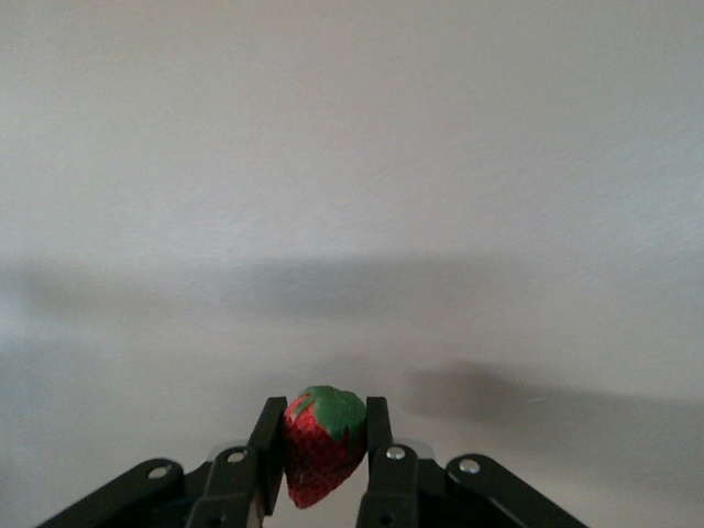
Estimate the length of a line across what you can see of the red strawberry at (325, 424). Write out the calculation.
True size ~ 3.6 cm
Edge pixels: (325, 386), (325, 496)
Apparent size = 496 - 386 = 110 px
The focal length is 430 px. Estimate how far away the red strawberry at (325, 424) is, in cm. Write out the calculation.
Distance from the camera = focal length * true size / apparent size = 430 * 3.6 / 110 = 14.1 cm
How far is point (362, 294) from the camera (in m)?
0.218
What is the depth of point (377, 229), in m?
0.214
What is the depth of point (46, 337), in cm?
31.2
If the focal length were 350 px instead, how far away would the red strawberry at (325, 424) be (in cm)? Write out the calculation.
Distance from the camera = focal length * true size / apparent size = 350 * 3.6 / 110 = 11.5 cm
